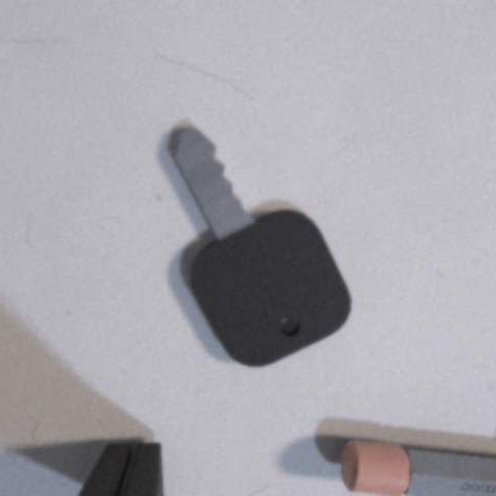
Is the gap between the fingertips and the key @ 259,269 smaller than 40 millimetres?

No.

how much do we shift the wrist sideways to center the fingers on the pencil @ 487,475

7.1 centimetres to the right.

